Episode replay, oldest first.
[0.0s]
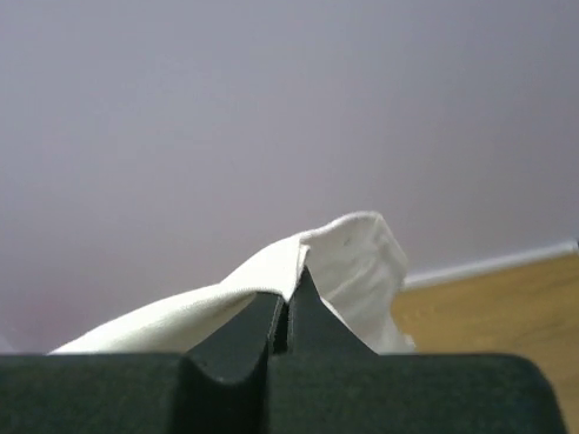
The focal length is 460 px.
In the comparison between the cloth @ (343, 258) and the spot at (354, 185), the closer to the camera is the cloth @ (343, 258).
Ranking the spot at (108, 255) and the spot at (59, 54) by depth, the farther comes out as the spot at (108, 255).
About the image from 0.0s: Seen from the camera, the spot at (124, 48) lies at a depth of 59.6 centimeters.
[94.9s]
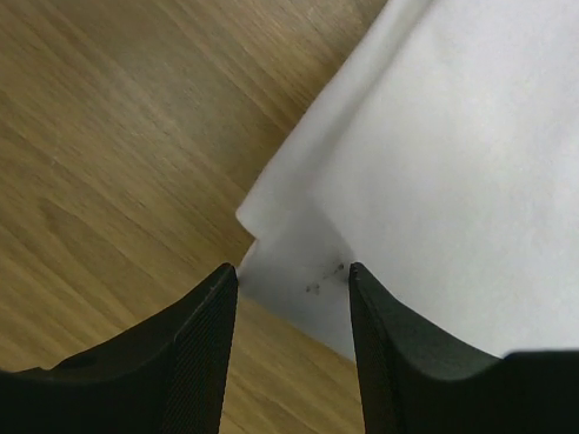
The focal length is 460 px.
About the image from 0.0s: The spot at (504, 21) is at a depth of 55.4 centimeters.
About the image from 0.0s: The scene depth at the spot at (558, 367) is 63.3 centimeters.
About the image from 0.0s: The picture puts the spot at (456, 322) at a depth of 74.4 centimeters.
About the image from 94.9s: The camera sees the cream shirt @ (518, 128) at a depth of 15.2 centimeters.
